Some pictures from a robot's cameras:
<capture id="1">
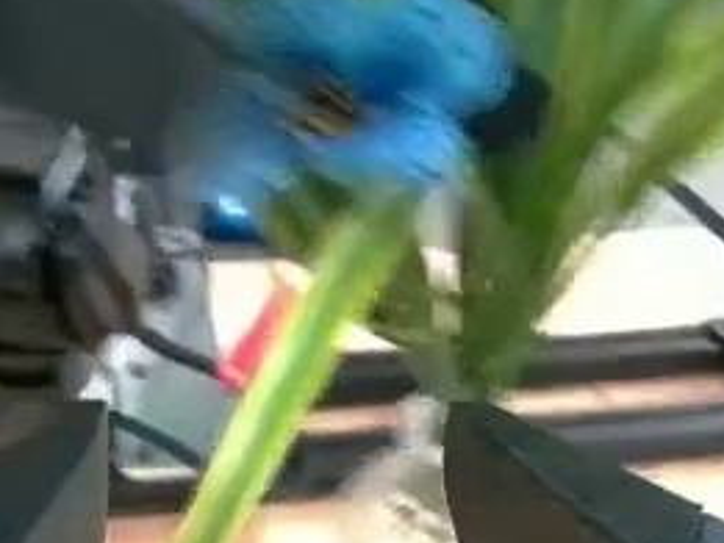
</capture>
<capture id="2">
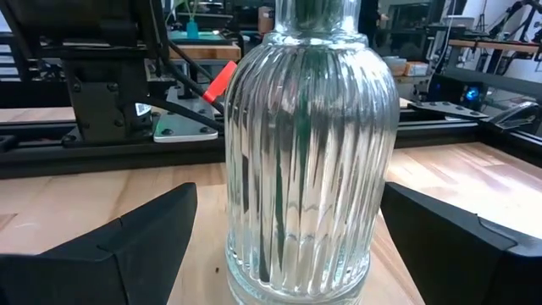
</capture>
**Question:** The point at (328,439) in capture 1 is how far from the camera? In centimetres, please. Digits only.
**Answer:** 38.1

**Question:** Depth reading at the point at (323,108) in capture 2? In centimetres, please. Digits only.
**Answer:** 7.3

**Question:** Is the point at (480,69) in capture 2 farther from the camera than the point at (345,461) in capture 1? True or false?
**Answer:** True

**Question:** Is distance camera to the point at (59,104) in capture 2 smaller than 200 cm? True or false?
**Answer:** True

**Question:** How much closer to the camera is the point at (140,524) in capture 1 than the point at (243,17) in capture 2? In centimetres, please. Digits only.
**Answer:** 319.5

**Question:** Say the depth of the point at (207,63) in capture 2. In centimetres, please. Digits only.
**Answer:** 115.1

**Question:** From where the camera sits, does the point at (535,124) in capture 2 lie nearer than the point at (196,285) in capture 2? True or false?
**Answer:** False

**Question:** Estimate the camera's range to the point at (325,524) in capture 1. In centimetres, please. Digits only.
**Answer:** 36.4

